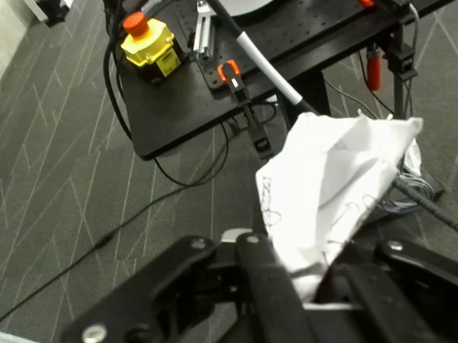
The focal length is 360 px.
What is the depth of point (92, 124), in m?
1.956
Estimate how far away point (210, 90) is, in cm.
55.7
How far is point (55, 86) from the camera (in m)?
2.349
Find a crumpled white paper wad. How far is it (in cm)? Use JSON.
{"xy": [331, 181], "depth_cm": 13.2}
